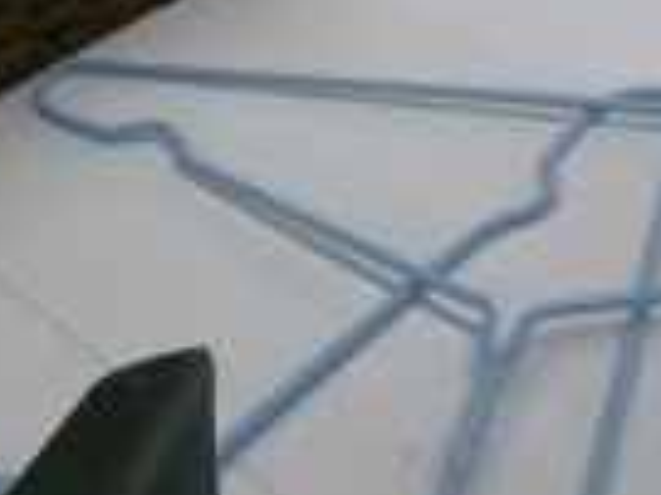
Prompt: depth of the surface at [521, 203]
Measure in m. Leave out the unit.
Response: 0.320

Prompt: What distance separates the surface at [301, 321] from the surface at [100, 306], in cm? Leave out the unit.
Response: 6.0

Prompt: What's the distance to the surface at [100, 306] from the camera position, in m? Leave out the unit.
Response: 0.312

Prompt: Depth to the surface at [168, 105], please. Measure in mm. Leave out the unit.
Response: 384

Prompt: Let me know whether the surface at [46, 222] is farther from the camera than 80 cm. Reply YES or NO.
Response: NO

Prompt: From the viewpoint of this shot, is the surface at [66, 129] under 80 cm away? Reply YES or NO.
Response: YES

